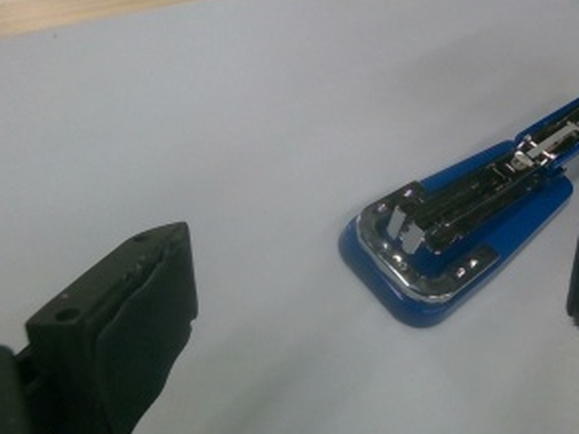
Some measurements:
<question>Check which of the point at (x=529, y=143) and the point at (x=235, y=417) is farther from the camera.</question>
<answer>the point at (x=529, y=143)</answer>
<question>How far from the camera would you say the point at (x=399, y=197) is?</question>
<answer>approximately 7.6in</answer>
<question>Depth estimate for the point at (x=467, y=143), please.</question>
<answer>approximately 9.9in</answer>
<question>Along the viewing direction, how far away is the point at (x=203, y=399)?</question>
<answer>approximately 6.0in</answer>
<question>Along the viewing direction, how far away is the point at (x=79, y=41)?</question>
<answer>approximately 10.8in</answer>
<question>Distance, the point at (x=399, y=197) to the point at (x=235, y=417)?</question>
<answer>approximately 4.4in</answer>
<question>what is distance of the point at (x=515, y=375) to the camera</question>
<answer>approximately 6.4in</answer>
